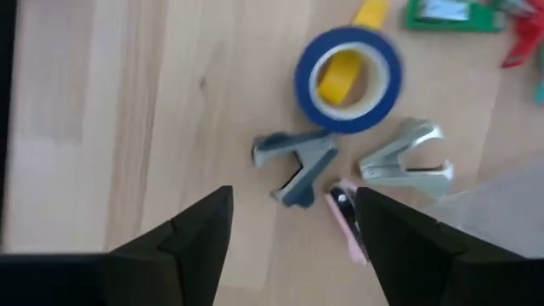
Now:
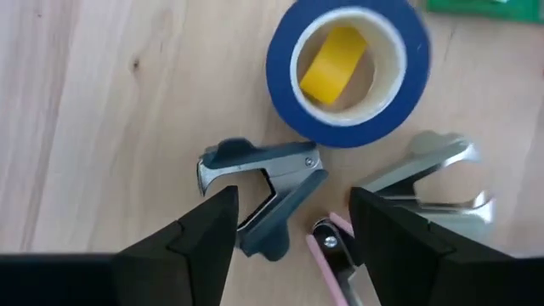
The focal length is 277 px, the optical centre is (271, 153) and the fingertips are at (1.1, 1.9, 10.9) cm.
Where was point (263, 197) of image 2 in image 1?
[295, 169]
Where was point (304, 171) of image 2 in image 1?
[322, 150]
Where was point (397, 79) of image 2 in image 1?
[383, 86]
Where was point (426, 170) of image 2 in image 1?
[406, 146]
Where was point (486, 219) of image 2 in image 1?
[449, 176]
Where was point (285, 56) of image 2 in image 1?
[306, 76]
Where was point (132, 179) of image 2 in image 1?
[205, 158]
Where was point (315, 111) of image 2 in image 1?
[328, 109]
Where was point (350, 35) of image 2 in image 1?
[350, 57]
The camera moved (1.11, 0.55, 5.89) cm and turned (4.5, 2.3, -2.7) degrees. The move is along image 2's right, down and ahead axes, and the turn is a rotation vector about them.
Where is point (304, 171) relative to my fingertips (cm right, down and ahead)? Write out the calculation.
In image 1: (322, 150)
Lens distortion: small
With the camera's turn undone = (322, 150) rotated by (-4.5, -2.3, 2.7) degrees = (310, 174)
Shift in x = 310 - 304 = 6 px, too small to triangulate
Depth ≈ 11.9 cm
Right of the camera = (x - centre x) * depth / focal length = (304 - 271) * 11.9 / 277 = 1.4 cm
Down from the camera = (y - centre y) * depth / focal length = (171 - 153) * 11.9 / 277 = 0.8 cm
From the fingertips = (right, down, depth) - fingertips = (1.4, 0.8, 11.9) - (1.1, 1.9, 10.9) = (0.3, -1.1, 1.0) cm
Between the fingers? maybe
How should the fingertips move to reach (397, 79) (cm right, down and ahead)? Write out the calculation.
In image 1: (383, 86)
Lens distortion: small
With the camera's turn undone = (383, 86) rotated by (-4.5, -2.3, 2.7) degrees = (371, 114)
Shift in y = 114 - 79 = 35 px
Pixels from centre = 114 - 153 = -39 px
Depth = (focal length * move down - pixels from centre * move ahead) / shift = (277 * 0.55 - (-39) * 5.89) / 35 = (152.35 - (-229.71)) / 35 = 382.06 / 35 = 10.9 cm
Right of the camera = (x - centre x) * depth / focal length = (397 - 271) * 10.9 / 277 = 5.0 cm
Down from the camera = (y - centre y) * depth / focal length = (79 - 153) * 10.9 / 277 = -2.9 cm
From the fingertips = (right, down, depth) - fingertips = (5.0, -2.9, 10.9) - (1.1, 1.9, 10.9) = (3.9, -4.8, 0.0) cm
Between the fingers? no
